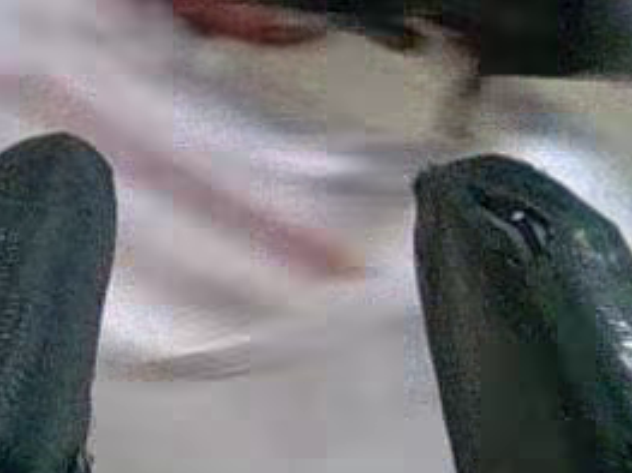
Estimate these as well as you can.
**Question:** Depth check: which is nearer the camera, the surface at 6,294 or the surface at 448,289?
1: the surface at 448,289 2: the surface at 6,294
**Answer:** 2: the surface at 6,294

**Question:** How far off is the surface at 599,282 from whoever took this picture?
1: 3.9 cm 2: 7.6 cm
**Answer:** 2: 7.6 cm

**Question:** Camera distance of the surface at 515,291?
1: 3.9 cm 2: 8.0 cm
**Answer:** 2: 8.0 cm

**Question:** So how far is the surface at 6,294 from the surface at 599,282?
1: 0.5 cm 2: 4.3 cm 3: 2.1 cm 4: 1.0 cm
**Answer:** 2: 4.3 cm

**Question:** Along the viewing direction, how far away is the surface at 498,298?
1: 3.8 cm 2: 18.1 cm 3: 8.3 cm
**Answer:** 3: 8.3 cm

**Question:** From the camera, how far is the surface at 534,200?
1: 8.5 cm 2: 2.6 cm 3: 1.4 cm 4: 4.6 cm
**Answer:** 1: 8.5 cm

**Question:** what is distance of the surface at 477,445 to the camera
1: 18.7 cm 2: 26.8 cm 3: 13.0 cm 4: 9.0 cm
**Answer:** 4: 9.0 cm

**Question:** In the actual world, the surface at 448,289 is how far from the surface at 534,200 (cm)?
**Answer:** 1.2 cm

